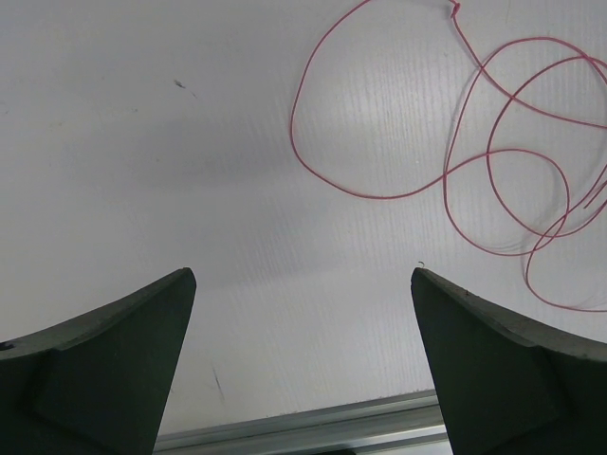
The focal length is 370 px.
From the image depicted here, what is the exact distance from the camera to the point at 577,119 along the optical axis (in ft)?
0.743

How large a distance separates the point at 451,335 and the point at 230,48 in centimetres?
19.9

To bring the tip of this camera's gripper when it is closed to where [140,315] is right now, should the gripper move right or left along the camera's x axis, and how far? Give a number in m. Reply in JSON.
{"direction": "left", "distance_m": 0.041}

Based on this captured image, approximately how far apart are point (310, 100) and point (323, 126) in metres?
0.018

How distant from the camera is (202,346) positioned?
0.977 feet

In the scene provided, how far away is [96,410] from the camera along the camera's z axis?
0.273ft

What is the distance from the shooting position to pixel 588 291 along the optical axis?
27.0 cm

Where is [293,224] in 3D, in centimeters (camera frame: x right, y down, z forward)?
(0.0, -1.0, 25.9)

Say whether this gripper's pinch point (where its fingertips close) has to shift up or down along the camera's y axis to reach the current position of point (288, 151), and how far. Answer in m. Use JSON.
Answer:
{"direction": "up", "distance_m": 0.074}

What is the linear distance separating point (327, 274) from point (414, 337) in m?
0.089

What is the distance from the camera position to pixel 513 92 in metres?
0.223

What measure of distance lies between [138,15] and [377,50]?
14.1 centimetres

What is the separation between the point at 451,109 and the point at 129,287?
0.256 meters

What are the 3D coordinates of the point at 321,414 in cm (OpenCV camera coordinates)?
(2.4, 15.2, 32.1)

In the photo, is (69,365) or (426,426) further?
(426,426)

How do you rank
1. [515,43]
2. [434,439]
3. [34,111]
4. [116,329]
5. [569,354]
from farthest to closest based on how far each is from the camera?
1. [434,439]
2. [34,111]
3. [515,43]
4. [116,329]
5. [569,354]

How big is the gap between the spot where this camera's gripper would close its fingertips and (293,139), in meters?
0.120

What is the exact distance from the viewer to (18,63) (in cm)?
22.8

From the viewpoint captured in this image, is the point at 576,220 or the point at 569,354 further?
the point at 576,220

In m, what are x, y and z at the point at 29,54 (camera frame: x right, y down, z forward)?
(-0.158, -0.112, 0.226)

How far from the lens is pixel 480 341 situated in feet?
0.298

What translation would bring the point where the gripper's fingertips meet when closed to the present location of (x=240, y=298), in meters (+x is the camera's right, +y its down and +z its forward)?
(-0.038, 0.028, 0.131)

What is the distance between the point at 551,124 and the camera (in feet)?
0.749

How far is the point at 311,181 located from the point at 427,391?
20.4 cm

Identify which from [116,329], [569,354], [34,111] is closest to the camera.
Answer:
[569,354]

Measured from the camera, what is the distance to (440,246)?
26.1 centimetres
